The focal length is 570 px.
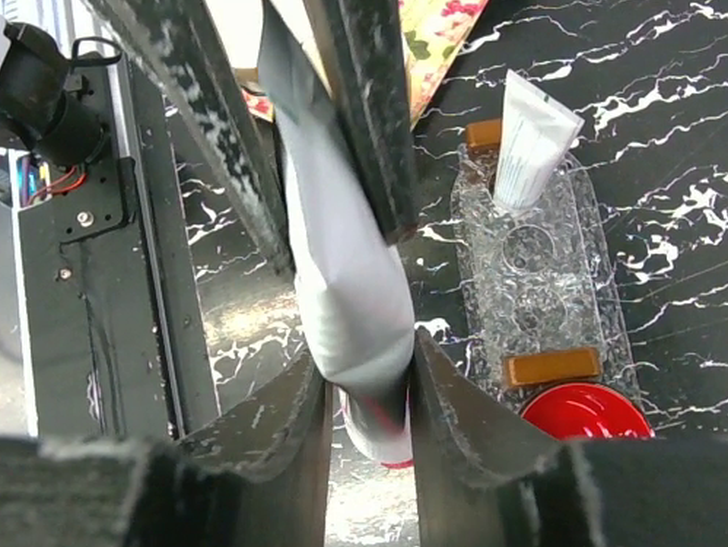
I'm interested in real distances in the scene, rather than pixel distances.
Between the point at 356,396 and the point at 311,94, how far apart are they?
6.9 cm

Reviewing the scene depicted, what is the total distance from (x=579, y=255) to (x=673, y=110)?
0.192m

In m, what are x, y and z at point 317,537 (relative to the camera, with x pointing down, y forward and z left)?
(0.049, 0.107, 0.009)

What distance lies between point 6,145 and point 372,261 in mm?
515

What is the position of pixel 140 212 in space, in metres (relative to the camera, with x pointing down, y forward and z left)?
(-0.057, 0.539, 0.209)

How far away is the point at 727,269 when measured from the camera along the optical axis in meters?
0.434

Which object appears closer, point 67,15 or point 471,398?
point 471,398

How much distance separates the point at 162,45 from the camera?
67mm

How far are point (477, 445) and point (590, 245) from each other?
0.418 metres

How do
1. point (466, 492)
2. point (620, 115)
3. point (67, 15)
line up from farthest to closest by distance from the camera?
point (67, 15) > point (620, 115) > point (466, 492)

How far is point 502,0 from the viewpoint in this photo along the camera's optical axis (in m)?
0.529

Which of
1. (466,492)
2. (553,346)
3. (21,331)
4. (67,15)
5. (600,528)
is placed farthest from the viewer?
(67,15)

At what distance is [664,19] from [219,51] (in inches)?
21.62

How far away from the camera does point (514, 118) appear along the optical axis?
32.9 centimetres

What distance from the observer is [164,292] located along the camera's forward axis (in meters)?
0.519

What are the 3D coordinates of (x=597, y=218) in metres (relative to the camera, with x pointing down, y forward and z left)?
(-0.045, 0.460, -0.191)

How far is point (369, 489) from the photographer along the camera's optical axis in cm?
44.2

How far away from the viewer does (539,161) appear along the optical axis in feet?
1.110

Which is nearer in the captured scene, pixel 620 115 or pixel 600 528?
pixel 600 528

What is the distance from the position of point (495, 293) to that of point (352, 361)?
0.982ft

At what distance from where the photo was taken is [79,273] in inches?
20.91

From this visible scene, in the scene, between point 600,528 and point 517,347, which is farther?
point 517,347

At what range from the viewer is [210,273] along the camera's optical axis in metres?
0.513
